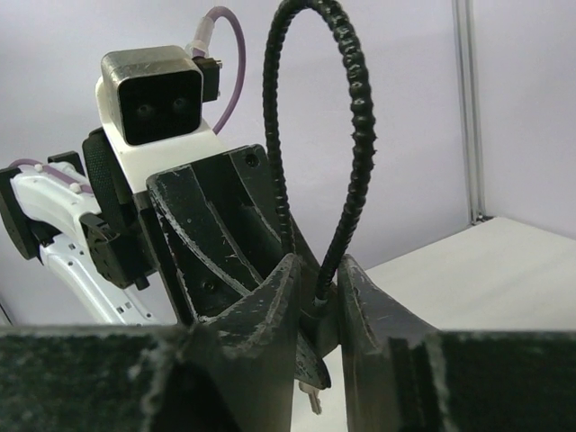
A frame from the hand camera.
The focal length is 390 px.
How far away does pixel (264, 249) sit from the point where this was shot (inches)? about 7.5 in
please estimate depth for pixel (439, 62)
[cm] about 85.1 cm
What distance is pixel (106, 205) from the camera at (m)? about 0.290 m
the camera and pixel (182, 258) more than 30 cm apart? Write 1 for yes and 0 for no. 0
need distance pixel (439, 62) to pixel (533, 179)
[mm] about 333 mm
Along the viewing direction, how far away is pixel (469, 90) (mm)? about 875 mm
